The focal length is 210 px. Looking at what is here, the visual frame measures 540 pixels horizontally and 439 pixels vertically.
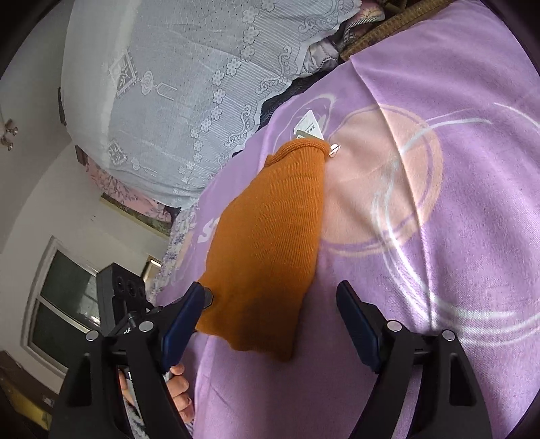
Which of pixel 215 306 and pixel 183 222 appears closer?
pixel 215 306

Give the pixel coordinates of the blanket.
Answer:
(456,203)

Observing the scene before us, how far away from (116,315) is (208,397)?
129 millimetres

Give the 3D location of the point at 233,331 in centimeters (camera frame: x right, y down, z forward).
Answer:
(-2.9, 7.9, 14.6)

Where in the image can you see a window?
(64,297)

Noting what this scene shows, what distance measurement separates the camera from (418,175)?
0.108m

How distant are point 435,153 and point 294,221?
121 mm

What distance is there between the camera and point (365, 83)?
176mm

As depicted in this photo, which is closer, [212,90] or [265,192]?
[265,192]

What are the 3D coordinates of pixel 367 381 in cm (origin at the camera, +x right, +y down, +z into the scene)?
(4.9, 7.7, 7.7)

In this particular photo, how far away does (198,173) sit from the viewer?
0.811m

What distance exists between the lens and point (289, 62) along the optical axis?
380 millimetres

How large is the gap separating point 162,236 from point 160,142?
1207mm

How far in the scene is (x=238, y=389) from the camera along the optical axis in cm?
13.7

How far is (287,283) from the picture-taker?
14.4 cm

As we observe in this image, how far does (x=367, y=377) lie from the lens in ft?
0.258

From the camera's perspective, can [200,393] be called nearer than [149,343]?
No

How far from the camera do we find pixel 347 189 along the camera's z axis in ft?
0.537

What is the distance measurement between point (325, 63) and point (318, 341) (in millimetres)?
527
